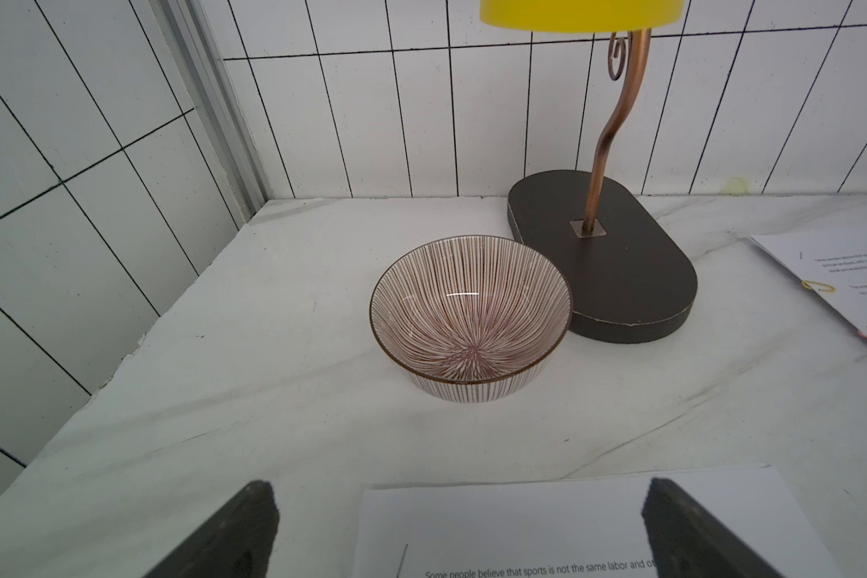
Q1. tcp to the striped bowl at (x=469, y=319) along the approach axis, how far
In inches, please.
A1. About 5.8 inches, forward only.

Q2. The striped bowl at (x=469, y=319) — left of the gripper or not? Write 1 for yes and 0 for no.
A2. 0

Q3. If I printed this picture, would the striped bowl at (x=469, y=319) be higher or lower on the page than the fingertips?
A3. The striped bowl at (x=469, y=319) is higher in the picture.

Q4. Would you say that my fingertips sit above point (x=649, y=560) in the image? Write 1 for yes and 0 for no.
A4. 1.

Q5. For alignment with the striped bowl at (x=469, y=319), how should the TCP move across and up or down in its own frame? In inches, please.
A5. It's 0.5 inches to the right and 1.7 inches down in the gripper's frame.

